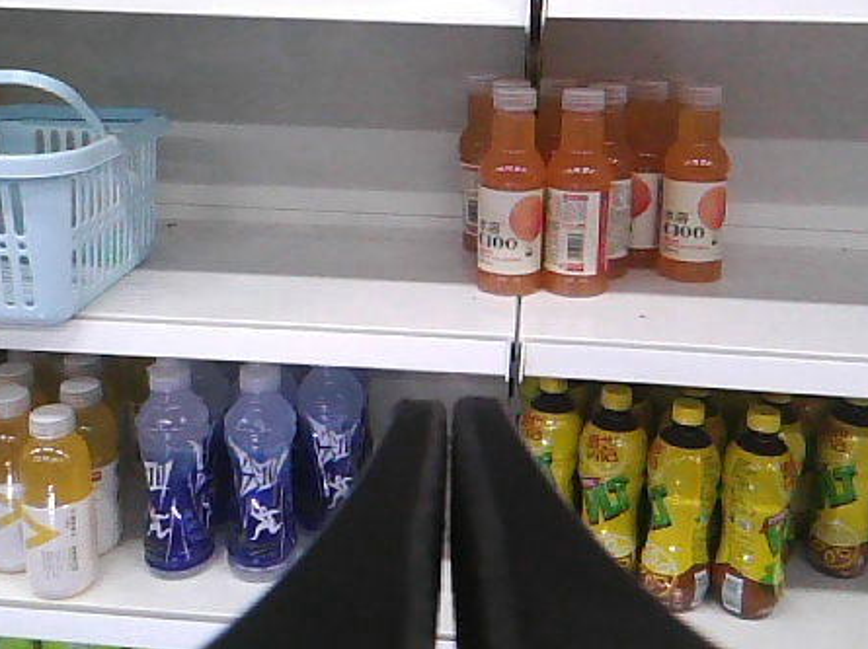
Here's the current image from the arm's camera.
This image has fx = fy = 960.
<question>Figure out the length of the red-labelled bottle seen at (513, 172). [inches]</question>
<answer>It measures roughly 7.6 in.</answer>
